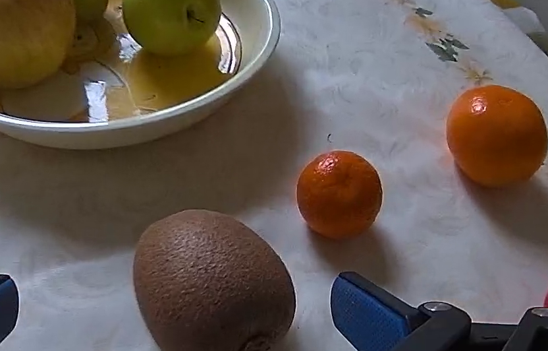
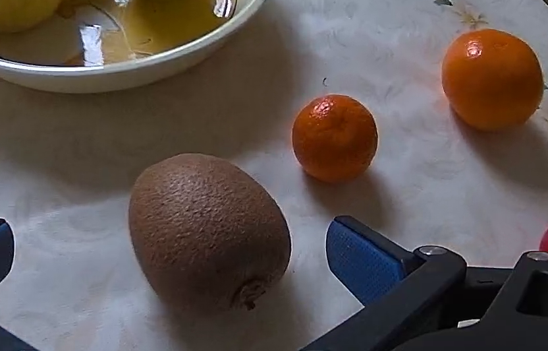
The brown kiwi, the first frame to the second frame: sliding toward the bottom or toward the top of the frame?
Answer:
Toward the top
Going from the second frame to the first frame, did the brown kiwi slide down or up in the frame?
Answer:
Down
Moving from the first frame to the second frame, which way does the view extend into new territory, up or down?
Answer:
Down
